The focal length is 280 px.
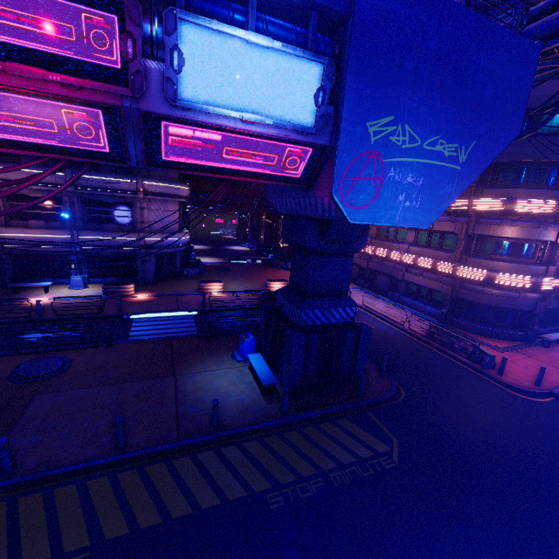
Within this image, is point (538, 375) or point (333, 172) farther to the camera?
point (538, 375)

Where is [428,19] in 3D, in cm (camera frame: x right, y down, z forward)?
(399, -696, 749)

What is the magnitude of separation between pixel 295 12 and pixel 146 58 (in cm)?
401

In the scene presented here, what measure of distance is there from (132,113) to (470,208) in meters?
21.2

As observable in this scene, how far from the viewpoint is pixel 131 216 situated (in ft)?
80.5

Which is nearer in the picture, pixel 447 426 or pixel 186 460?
pixel 186 460

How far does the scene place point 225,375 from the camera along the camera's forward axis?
1291cm

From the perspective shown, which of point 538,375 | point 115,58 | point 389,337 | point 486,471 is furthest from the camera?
point 389,337

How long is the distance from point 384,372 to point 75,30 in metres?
15.8

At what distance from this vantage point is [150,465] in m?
8.44

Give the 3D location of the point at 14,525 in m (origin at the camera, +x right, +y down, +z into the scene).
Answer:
(-6.31, 5.85, 6.65)

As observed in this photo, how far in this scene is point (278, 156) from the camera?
7.71 m

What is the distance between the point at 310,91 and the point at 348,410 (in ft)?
36.7

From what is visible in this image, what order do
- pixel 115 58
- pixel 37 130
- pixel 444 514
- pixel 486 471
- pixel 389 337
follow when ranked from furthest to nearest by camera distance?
pixel 389 337 → pixel 486 471 → pixel 444 514 → pixel 37 130 → pixel 115 58

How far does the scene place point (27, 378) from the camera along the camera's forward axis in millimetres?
11430

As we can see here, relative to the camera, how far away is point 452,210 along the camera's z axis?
2102cm

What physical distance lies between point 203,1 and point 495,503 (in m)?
14.9

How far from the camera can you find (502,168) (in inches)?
731

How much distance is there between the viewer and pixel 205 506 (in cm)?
742

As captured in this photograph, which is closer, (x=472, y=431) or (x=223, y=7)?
(x=223, y=7)

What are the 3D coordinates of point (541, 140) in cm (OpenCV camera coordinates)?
(1574, -836, 1677)

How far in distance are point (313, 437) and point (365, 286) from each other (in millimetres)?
22587

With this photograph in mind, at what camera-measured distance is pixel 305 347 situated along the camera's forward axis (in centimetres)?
1159
